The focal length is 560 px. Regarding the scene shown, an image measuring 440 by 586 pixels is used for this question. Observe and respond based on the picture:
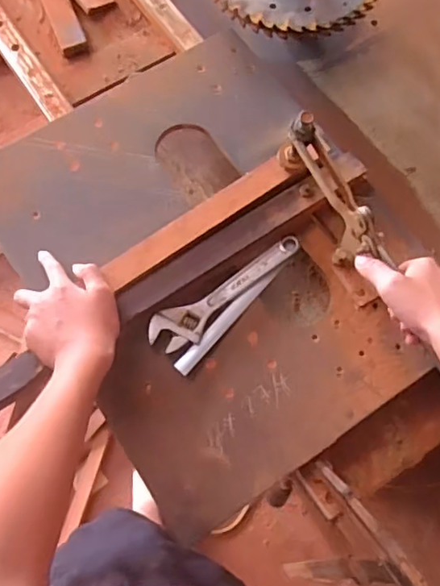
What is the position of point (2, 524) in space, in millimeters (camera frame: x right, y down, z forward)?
(-125, 133, 321)

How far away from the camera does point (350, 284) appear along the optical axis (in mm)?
617

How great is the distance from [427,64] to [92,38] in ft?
1.603

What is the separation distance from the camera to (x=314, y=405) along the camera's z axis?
0.576m

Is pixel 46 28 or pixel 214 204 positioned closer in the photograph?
pixel 214 204

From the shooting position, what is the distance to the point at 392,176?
0.724m

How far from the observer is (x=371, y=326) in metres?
0.605

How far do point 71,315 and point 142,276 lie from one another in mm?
87

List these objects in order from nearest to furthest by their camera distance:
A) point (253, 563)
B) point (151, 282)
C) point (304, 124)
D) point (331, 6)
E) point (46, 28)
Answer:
point (304, 124) < point (151, 282) < point (331, 6) < point (46, 28) < point (253, 563)

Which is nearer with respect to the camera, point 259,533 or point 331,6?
point 331,6

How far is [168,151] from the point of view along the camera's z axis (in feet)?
2.476

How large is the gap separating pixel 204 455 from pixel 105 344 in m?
0.146

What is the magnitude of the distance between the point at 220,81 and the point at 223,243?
0.243 m

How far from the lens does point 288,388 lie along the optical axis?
1.903 feet

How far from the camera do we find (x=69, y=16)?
2.713ft

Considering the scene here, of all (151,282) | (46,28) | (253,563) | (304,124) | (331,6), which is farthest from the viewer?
(253,563)

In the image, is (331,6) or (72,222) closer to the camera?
(72,222)

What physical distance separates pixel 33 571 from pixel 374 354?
394 mm

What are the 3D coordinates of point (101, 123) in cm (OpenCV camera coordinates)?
(-14.9, -21.2, 70.8)

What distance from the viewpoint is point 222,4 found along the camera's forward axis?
2.456 feet

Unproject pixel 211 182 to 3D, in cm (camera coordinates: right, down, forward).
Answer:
(-1.1, -14.3, 73.1)

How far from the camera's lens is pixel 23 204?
65.6cm

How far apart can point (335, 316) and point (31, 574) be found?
0.401 m
